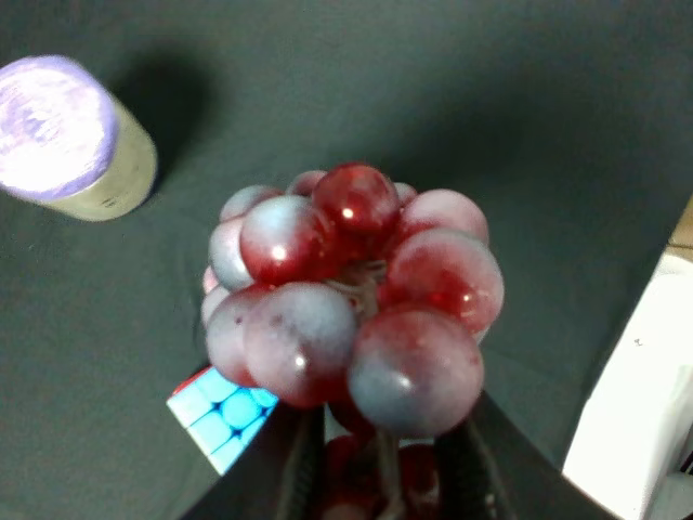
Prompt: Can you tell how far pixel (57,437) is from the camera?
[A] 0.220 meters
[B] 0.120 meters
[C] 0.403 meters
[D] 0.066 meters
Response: [C] 0.403 meters

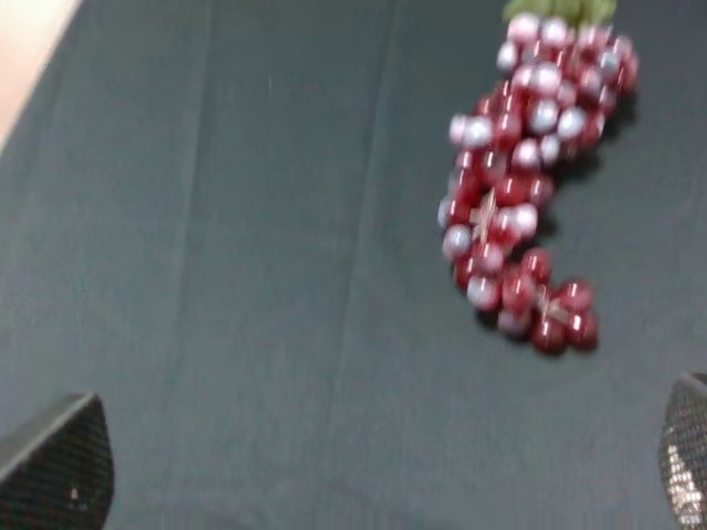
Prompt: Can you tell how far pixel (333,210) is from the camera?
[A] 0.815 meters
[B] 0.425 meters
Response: [B] 0.425 meters

